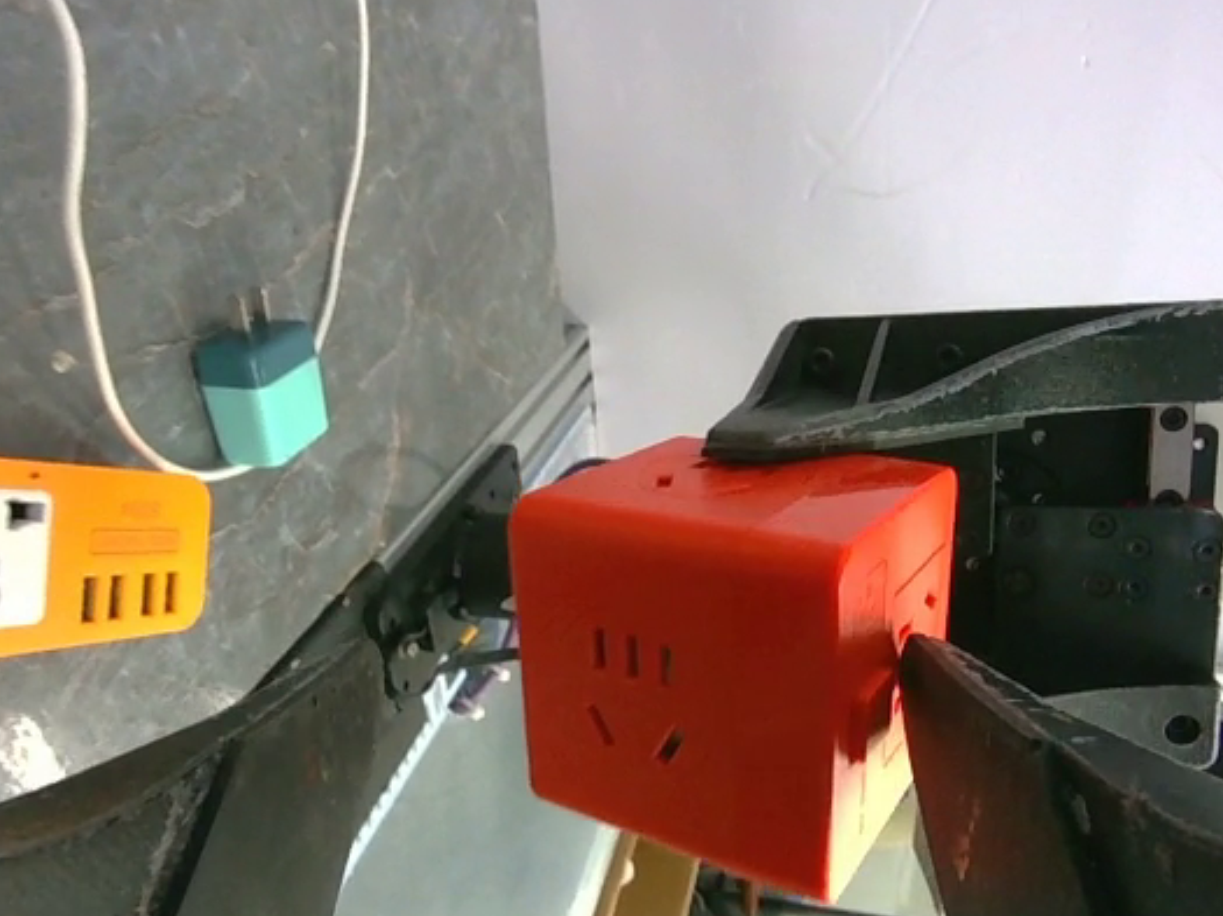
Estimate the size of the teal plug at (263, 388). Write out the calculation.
Actual size ≈ 6.6 cm
Edges: (240, 301), (284, 463)
Apparent size = √((284 − 240)² + (463 − 301)²) = 168 px
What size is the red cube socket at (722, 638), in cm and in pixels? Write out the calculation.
Actual size ≈ 6.5 cm
Edges: (701, 856), (739, 466)
Apparent size = √((739 − 701)² + (856 − 466)²) = 392 px
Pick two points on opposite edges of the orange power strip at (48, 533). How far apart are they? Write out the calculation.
Actual size ≈ 4.8 cm
Edges: (48, 462), (48, 649)
Apparent size = 649 − 462 = 187 px
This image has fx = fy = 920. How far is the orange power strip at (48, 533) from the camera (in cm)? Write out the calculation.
Depth = focal length × actual size / apparent size = 920 × 4.8 / 187 = 23.6 cm
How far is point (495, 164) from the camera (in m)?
0.57
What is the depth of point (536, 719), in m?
0.16
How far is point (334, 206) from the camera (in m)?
0.40
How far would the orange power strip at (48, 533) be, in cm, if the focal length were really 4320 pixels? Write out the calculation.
Depth = focal length × actual size / apparent size = 4320 × 4.8 / 187 = 110.9 cm
